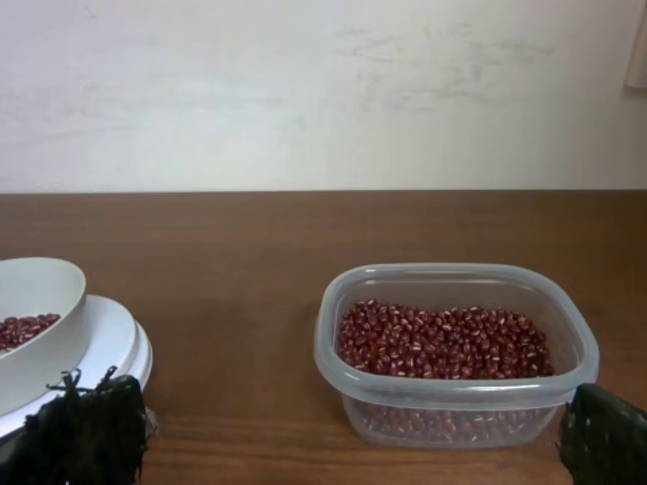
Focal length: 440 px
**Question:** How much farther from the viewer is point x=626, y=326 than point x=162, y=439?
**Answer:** I'd say 5.9 centimeters.

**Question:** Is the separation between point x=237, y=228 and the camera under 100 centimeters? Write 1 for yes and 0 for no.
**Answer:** 1

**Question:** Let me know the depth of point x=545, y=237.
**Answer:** About 48.4 centimeters from the camera.

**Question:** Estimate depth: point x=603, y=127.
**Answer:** About 55.1 centimeters.

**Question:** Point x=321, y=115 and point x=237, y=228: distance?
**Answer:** ~18.5 centimeters

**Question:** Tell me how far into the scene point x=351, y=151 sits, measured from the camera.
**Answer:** Depth: 59.9 centimeters.

